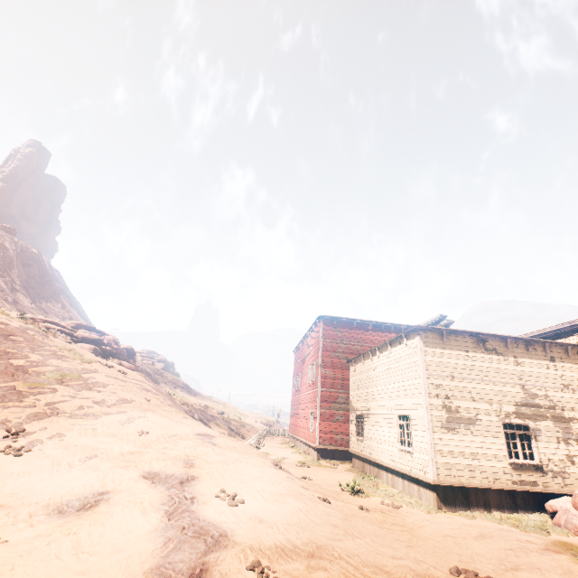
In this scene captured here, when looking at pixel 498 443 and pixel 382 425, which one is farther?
pixel 382 425

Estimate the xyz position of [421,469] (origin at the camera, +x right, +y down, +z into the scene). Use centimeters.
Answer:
(551, 750, 1203)

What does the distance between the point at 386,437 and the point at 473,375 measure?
5.62m

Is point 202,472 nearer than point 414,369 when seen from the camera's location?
Yes

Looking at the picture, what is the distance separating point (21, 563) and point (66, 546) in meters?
0.58

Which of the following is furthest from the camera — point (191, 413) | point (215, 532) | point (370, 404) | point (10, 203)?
point (10, 203)

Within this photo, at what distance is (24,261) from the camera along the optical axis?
5300 centimetres

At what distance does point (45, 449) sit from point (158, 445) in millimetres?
2980

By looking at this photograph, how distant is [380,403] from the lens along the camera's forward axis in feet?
54.2

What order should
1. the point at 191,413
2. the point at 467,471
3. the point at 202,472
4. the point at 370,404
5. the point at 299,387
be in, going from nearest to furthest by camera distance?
the point at 202,472 → the point at 467,471 → the point at 370,404 → the point at 191,413 → the point at 299,387

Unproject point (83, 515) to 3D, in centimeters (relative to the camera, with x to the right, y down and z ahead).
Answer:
(-414, 455, 582)

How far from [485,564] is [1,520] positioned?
10316 mm

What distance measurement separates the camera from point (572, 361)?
1399 cm

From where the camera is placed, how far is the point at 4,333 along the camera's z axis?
14.0 meters

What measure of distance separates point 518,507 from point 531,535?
2562 millimetres

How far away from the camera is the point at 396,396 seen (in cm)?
1488

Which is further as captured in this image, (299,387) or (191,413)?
(299,387)

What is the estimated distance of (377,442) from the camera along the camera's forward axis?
16375 millimetres

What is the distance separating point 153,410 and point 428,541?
35.4ft

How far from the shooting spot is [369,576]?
538cm

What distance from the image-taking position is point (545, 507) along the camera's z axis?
36.2 ft

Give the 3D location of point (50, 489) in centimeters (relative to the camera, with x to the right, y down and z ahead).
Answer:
(-532, 448, 644)

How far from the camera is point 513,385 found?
13.1m
